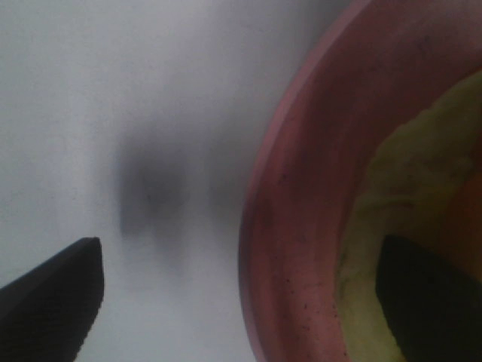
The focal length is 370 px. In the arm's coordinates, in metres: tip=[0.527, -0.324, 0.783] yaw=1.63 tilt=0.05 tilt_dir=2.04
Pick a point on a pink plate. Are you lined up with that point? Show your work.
Pink plate: at (302, 225)
Going straight down, the gripper lands at: (236, 223)
Error right in the picture: about 0.022 m
Error up in the picture: about 0.009 m
Picture right, in the arm's axes = (cos(yaw), sin(yaw)) = (cos(1.63), sin(1.63)) = (-0.059, 0.998)
Picture up, in the arm's axes = (-sin(yaw), cos(yaw)) = (-0.998, -0.059)
Move = error right * picture right + error up * picture up = 0.022 * (-0.059, 0.998) + 0.009 * (-0.998, -0.059) = (-0.010, 0.021) m
New position = tip + move = (0.527, -0.324) + (-0.010, 0.021) = (0.517, -0.303) m
Distance to move = sqrt((-0.010)^2 + 0.021^2) = 0.023 m
Lined up (within 0.02 m)? 0.023 >= 0.02, so no
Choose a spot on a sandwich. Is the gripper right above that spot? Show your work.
Sandwich: at (407, 173)
Going straight down, the gripper lands at: (236, 223)
Error right in the picture: about 0.052 m
Error up in the picture: about 0.028 m
Picture right, in the arm's axes = (cos(yaw), sin(yaw)) = (cos(1.63), sin(1.63)) = (-0.059, 0.998)
Picture up, in the arm's axes = (-sin(yaw), cos(yaw)) = (-0.998, -0.059)
Move = error right * picture right + error up * picture up = 0.052 * (-0.059, 0.998) + 0.028 * (-0.998, -0.059) = (-0.031, 0.050) m
New position = tip + move = (0.527, -0.324) + (-0.031, 0.050) = (0.496, -0.274) m
Distance to move = sqrt((-0.031)^2 + 0.050^2) = 0.059 m
Lined up (within 0.02 m)? 0.059 >= 0.02, so no
